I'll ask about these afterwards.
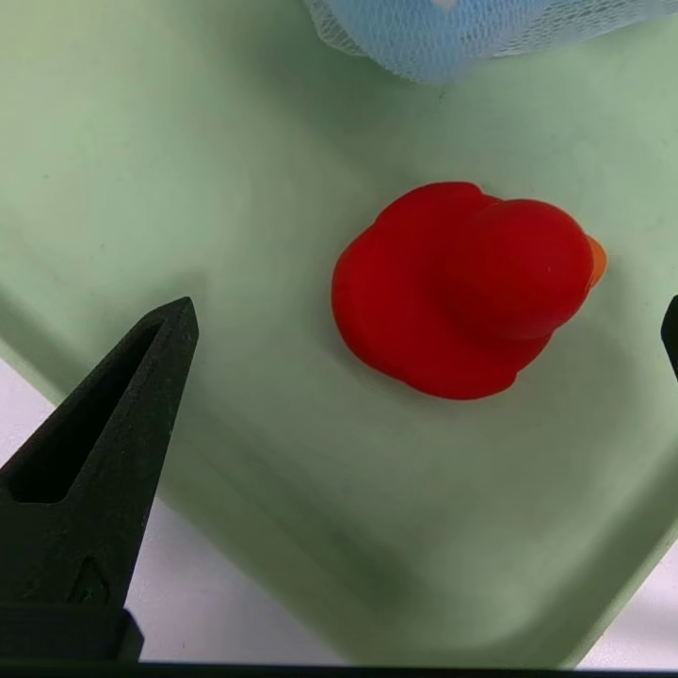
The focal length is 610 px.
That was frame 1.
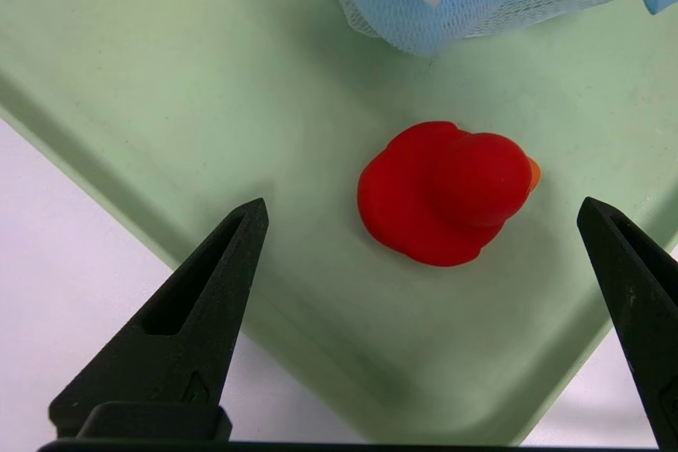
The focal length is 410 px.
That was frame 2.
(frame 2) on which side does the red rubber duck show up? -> right
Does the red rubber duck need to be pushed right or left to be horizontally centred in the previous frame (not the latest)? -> left
